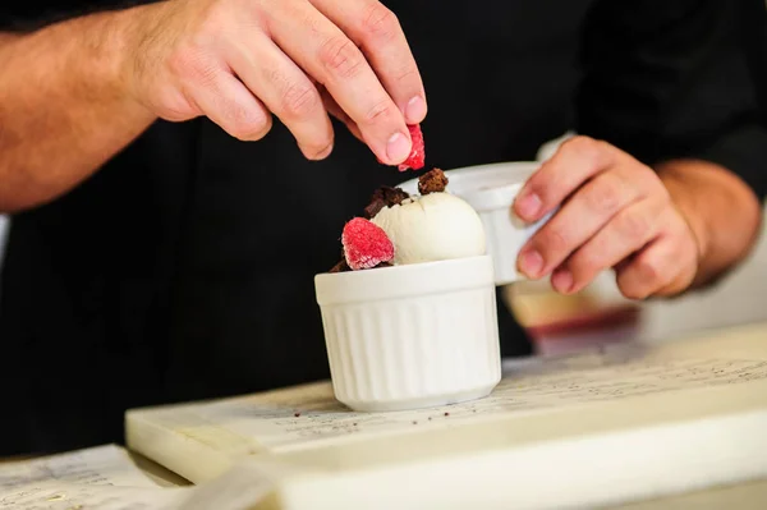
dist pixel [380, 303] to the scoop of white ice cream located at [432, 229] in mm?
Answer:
41 millimeters
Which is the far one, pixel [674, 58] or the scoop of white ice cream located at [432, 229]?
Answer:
pixel [674, 58]
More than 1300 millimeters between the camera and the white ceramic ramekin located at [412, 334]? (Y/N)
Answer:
N
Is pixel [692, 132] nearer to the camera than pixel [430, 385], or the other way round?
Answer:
pixel [430, 385]
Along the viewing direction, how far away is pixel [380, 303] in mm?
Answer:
648 millimeters
